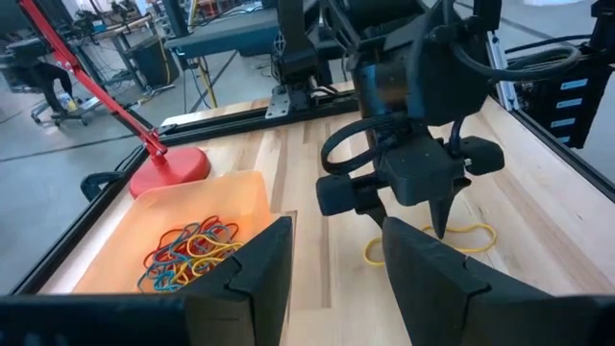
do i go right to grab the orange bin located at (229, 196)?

No

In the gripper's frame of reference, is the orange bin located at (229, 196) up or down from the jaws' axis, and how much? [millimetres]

123 down

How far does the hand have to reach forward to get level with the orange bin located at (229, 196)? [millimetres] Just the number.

308

